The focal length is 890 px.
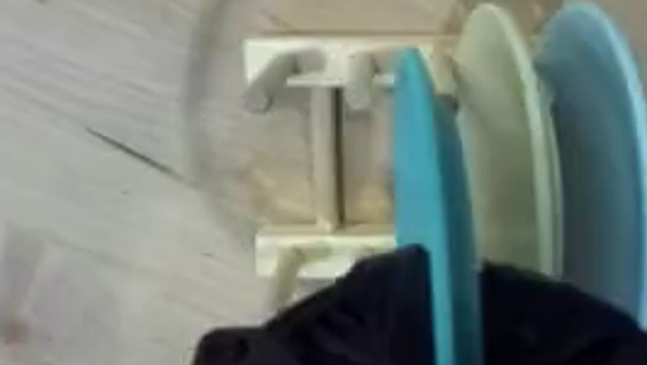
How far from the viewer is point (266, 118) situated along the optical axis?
0.315m

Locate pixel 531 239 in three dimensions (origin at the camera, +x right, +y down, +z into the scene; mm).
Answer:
(53, 15, 222)

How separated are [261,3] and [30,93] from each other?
0.086m

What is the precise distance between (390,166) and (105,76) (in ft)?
0.332

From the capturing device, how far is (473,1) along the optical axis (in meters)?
0.297

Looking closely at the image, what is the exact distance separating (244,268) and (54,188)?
7.2 centimetres

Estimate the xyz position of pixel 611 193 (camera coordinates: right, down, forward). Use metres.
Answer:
(0.073, 0.003, 0.217)

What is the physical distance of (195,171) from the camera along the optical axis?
323 millimetres

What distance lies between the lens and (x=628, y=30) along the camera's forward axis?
0.293 m

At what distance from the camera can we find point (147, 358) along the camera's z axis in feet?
1.129

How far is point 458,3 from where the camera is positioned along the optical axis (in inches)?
11.71

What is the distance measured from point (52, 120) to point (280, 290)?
0.098m

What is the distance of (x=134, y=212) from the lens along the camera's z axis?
1.079 ft

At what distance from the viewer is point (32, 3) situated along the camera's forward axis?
0.313m

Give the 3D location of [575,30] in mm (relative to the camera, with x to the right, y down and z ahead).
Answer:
(68, -41, 234)

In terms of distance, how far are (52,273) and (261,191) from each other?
0.273 feet

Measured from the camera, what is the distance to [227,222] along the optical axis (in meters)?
0.327
